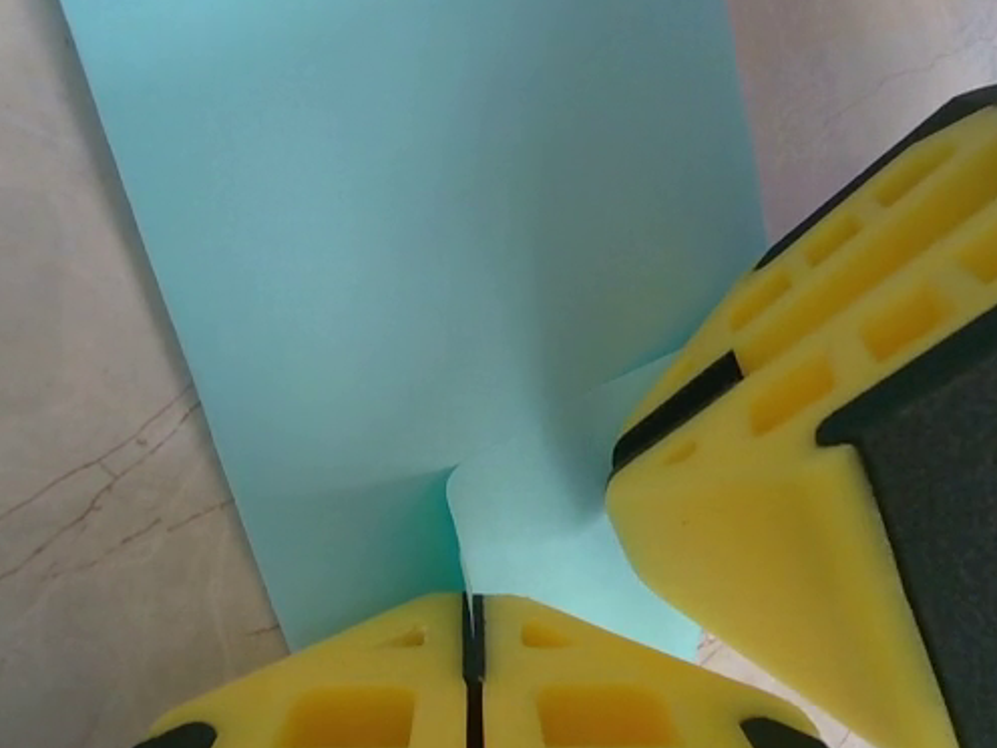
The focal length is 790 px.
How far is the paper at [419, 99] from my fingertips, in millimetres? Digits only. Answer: 63
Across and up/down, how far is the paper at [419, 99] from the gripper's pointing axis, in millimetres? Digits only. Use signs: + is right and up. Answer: [-6, 57]
